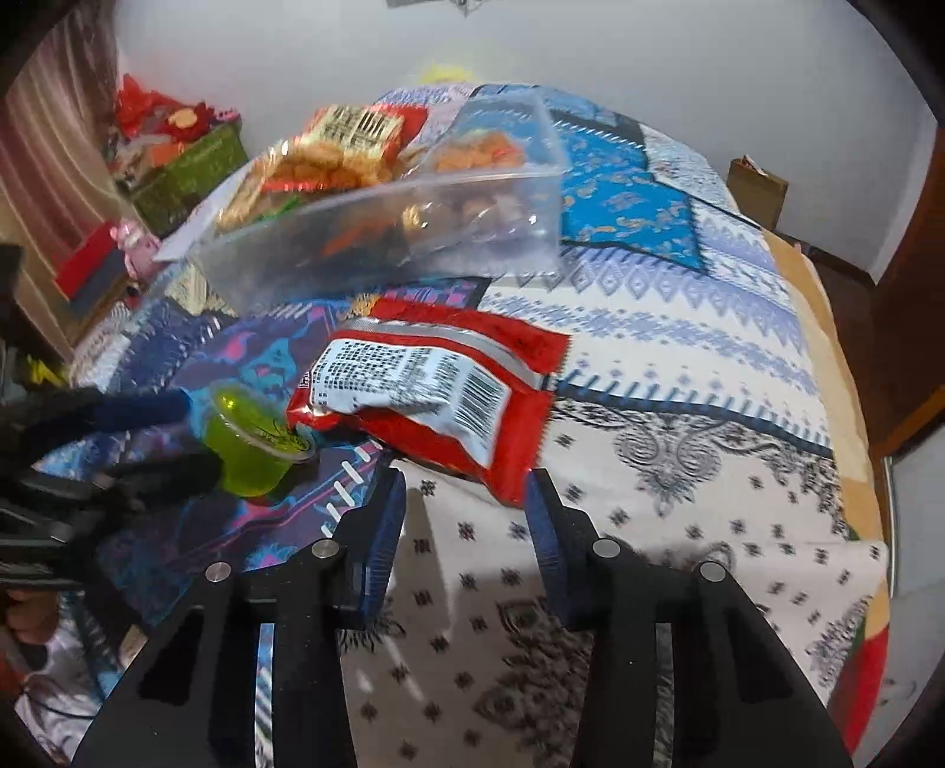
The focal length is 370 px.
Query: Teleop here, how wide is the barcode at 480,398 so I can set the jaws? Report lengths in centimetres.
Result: 1.5 centimetres
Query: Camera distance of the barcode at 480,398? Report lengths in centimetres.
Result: 13.7 centimetres
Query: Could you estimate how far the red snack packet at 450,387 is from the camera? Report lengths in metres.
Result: 0.134 metres
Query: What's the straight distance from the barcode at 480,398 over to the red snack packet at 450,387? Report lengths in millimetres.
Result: 12 millimetres
